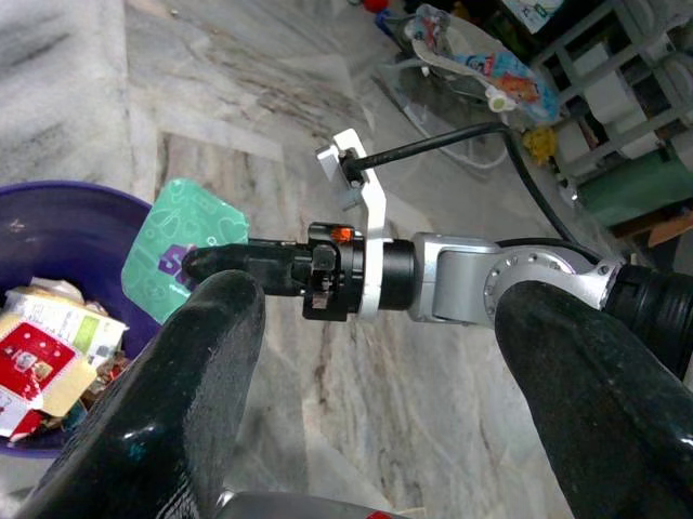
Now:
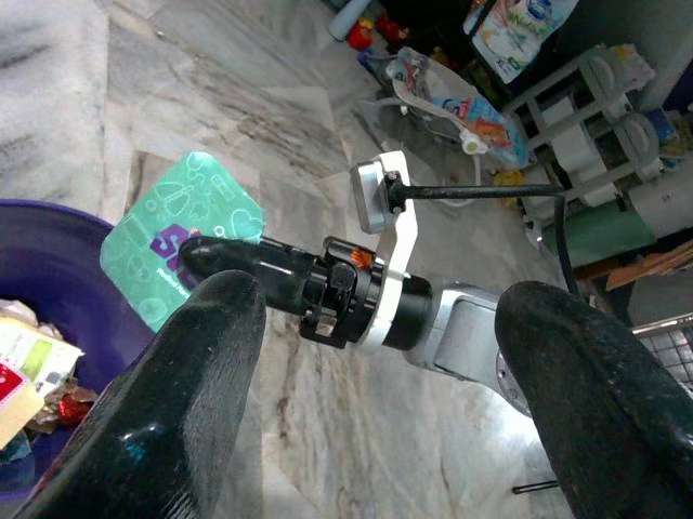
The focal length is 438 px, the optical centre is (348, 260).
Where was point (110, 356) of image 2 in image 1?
[152, 331]
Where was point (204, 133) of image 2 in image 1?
[225, 110]
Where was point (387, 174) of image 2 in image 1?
moved
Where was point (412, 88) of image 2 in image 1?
[432, 47]
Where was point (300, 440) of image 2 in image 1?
[339, 405]
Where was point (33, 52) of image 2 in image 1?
[55, 41]
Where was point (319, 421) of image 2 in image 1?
[357, 387]
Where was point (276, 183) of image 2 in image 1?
[300, 155]
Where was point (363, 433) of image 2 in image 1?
[400, 397]
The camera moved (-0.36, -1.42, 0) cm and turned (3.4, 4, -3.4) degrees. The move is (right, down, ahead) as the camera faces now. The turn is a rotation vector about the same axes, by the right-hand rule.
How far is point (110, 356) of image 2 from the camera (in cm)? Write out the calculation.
Same point in image 1: (152, 331)
Lens distortion: small
With the camera's turn undone = (152, 331) rotated by (-3.4, -4, 3.4) degrees = (107, 348)
Shift in y = 348 - 356 = -8 px, too small to triangulate
Estimated depth ≈ 60.8 cm
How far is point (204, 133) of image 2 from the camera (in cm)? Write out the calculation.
Same point in image 1: (225, 110)
Lens distortion: small
With the camera's turn undone = (225, 110) rotated by (-3.4, -4, 3.4) degrees = (202, 128)
Shift in y = 128 - 133 = -5 px, too small to triangulate
Estimated depth ≈ 105.8 cm
